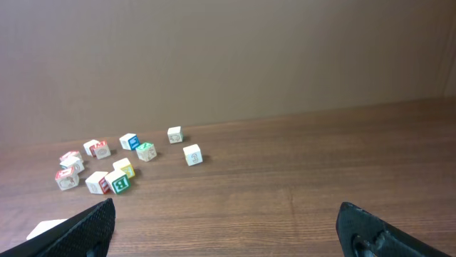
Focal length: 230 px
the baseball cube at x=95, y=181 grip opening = 3.9 cm
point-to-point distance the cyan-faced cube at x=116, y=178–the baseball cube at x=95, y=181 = 3.6 cm
